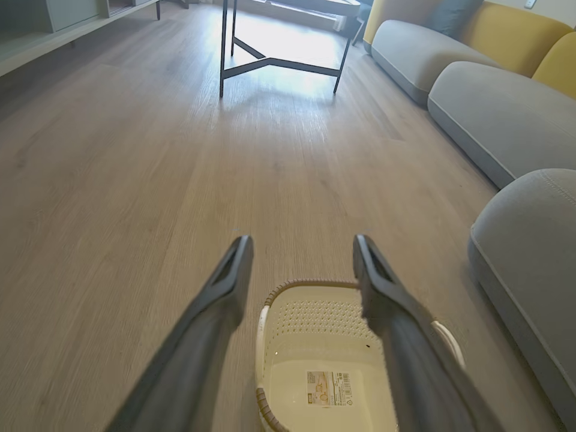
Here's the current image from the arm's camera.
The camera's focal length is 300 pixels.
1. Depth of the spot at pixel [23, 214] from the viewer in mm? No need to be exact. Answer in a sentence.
It's 725 mm away.
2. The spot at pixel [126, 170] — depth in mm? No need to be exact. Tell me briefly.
899 mm or so.
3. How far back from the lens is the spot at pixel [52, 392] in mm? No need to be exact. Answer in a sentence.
It's roughly 479 mm from the lens.
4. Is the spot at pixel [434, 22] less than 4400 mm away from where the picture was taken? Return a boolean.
true
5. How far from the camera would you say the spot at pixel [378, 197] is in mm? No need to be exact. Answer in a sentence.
The spot at pixel [378, 197] sits about 989 mm away.
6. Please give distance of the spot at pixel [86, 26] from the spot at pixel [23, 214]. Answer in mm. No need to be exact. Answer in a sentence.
It's about 999 mm.
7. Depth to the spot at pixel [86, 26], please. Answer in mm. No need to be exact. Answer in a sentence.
The depth is 1260 mm.
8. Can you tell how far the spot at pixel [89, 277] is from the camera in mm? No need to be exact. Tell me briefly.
Roughly 634 mm.
